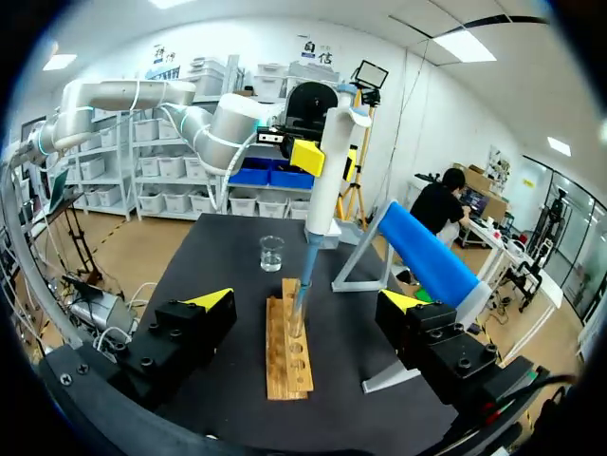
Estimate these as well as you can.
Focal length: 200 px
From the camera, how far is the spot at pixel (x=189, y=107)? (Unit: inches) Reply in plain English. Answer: I'd estimate 17.4 inches.
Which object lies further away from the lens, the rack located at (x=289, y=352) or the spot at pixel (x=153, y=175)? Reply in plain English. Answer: The spot at pixel (x=153, y=175), I'd say.
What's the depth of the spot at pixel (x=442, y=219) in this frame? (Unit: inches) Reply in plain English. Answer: Roughly 52.3 inches from the viewpoint.
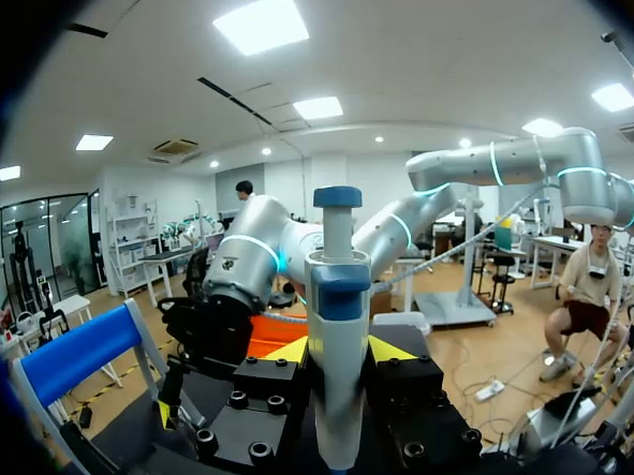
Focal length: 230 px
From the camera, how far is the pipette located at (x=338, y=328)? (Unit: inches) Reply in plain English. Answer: I'd estimate 3.3 inches.
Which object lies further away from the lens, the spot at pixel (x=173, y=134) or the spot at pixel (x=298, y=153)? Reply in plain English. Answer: The spot at pixel (x=298, y=153), I'd say.
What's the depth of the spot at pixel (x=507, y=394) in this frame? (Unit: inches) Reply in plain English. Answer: Roughly 31.6 inches from the viewpoint.
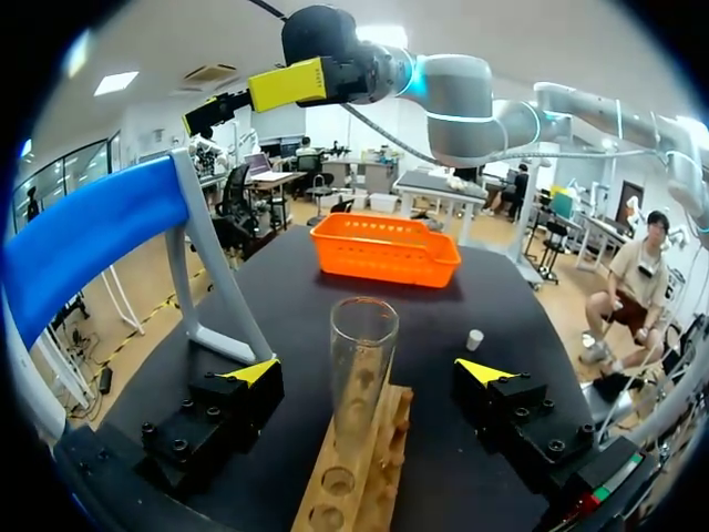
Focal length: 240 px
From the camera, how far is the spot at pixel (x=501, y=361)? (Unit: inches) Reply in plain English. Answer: I'd estimate 11.7 inches.
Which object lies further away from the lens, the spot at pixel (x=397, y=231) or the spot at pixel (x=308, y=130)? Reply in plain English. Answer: The spot at pixel (x=308, y=130), I'd say.
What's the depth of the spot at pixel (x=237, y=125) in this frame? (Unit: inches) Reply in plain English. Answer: Roughly 83.9 inches from the viewpoint.
